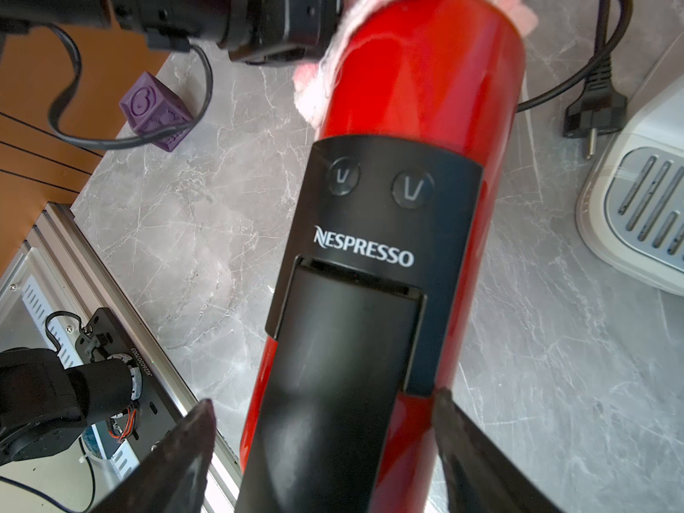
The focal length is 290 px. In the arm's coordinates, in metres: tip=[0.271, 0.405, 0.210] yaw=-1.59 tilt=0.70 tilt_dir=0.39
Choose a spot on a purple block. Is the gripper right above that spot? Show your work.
Purple block: pixel (157, 113)
Going straight down, the gripper lands at: (326, 414)
Gap right in the picture ≈ -0.268 m
Gap up in the picture ≈ 0.244 m
Picture right, in the arm's axes = (cos(yaw), sin(yaw)) = (cos(-1.59), sin(-1.59)) = (-0.019, -1.000)
Picture up, in the arm's axes = (-sin(yaw), cos(yaw)) = (1.000, -0.019)
Move = gap right × picture right + gap up × picture up = -0.268 × (-0.019, -1.000) + 0.244 × (1.000, -0.019) = (0.249, 0.263) m
New position = tip + move = (0.271, 0.405) + (0.249, 0.263) = (0.520, 0.668) m
Length of the move = √(0.249² + 0.263²) = 0.362 m
Lined up (within 0.02 m)? 0.362 ≥ 0.02, so no
